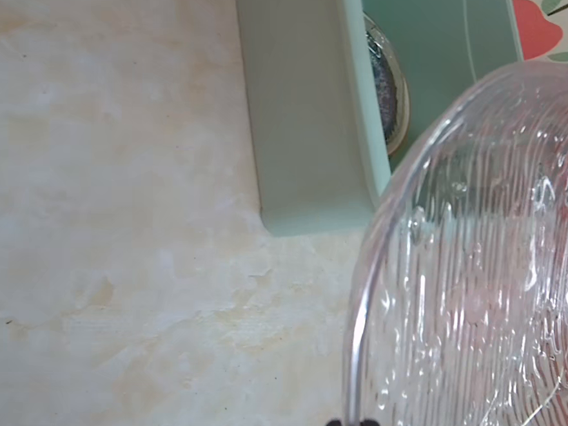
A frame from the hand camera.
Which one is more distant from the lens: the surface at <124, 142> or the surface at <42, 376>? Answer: The farther one is the surface at <124, 142>.
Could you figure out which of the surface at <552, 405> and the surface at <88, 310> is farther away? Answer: Probably the surface at <88, 310>.
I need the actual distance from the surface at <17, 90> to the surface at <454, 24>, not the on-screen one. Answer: 17.0 in or so.
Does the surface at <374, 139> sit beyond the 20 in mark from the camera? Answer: No
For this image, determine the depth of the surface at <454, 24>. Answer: That's 18.8 in.
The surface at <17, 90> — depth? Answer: It's about 13.8 in away.
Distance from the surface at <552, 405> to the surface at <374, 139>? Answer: Close to 6.7 in.
